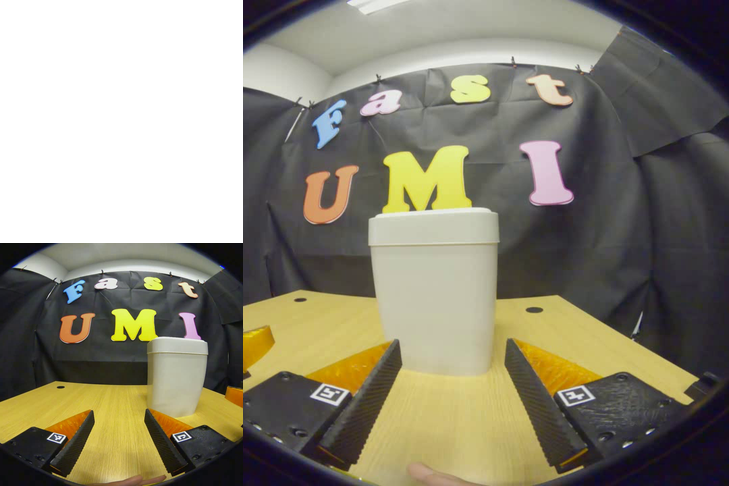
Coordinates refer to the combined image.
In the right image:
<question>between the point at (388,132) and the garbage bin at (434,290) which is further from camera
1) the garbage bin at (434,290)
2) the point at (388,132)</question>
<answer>2</answer>
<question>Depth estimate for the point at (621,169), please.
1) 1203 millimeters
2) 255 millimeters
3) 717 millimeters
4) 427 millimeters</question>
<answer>3</answer>
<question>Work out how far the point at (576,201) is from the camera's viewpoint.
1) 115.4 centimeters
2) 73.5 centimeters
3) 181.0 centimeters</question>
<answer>2</answer>
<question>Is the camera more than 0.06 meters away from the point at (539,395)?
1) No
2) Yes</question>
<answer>2</answer>
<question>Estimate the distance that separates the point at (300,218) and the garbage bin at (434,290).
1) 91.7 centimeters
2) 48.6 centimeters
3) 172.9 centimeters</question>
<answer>1</answer>
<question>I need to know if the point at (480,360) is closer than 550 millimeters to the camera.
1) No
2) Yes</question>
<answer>2</answer>
